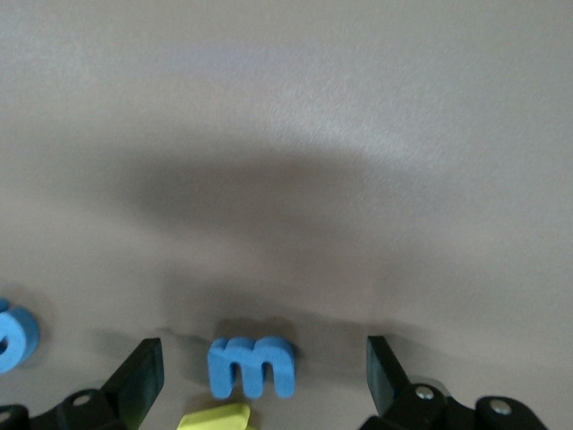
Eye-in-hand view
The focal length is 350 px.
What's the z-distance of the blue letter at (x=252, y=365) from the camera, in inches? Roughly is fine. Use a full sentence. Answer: From where the picture was taken, the blue letter at (x=252, y=365) is about 6 in away.
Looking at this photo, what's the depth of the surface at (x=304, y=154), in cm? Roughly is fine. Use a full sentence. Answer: The distance between the lens and the surface at (x=304, y=154) is 14 cm.
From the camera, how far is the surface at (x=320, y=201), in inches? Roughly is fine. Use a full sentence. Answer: The range from the camera to the surface at (x=320, y=201) is 5 in.
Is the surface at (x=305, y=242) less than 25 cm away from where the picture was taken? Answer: Yes.
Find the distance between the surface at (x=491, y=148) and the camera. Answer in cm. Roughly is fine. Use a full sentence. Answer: In camera coordinates, the surface at (x=491, y=148) has a depth of 13 cm.
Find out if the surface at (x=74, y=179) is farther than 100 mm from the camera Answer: Yes.
